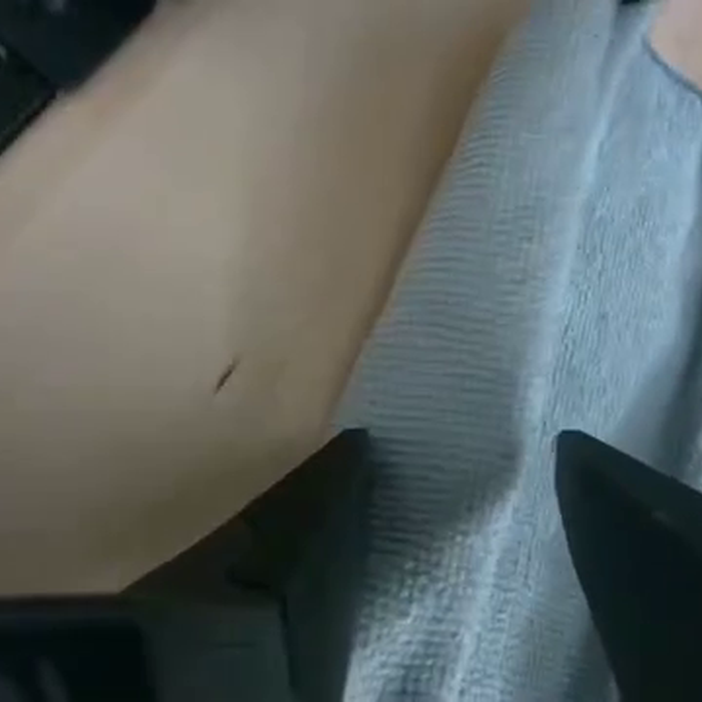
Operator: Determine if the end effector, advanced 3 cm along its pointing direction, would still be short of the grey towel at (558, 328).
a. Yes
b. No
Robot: a
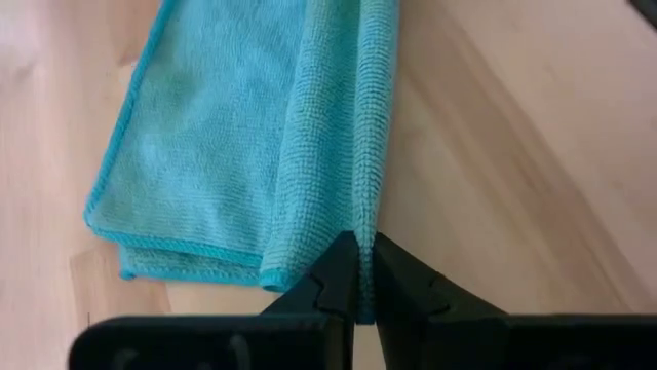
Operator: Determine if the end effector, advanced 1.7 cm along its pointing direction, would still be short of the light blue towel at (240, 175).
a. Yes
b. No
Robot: a
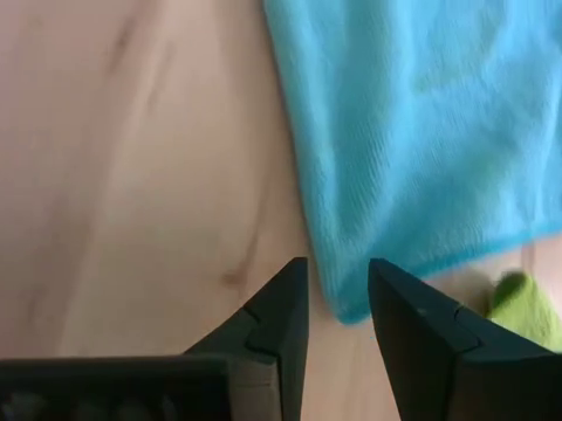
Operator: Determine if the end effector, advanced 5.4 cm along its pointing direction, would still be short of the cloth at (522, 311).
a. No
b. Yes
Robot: a
